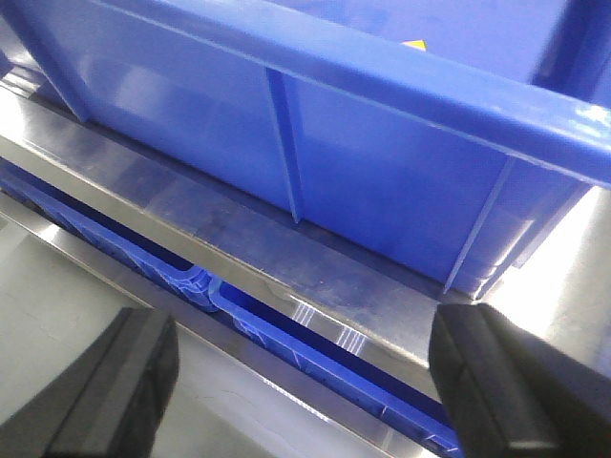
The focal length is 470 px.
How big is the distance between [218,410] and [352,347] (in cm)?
90.2

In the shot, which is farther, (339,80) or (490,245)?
(490,245)

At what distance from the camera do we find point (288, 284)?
11.29 inches

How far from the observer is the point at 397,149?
20.9cm

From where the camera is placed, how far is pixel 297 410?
1.071 m

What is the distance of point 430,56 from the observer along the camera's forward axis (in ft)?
0.542

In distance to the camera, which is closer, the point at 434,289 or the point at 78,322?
the point at 434,289

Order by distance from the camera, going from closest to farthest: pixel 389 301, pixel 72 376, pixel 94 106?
pixel 72 376
pixel 389 301
pixel 94 106

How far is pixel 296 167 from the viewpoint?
26.4 cm

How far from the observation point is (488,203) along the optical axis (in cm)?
20.2

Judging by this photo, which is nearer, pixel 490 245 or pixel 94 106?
pixel 490 245

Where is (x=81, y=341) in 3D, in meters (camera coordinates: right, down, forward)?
(-0.555, 0.312, 1.182)

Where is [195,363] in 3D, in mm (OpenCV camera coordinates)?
(-267, 356, 1146)

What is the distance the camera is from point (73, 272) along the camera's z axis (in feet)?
4.216

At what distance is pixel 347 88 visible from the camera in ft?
0.574

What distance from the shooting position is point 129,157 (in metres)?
0.348

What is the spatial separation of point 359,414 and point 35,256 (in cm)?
102.3

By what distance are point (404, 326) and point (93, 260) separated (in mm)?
779

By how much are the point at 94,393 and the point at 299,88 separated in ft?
0.523

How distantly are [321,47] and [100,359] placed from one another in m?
0.126

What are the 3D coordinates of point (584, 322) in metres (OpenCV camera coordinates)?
(0.163, 0.063, 0.282)

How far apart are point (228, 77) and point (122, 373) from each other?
177mm

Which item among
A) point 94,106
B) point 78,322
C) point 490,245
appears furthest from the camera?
point 78,322
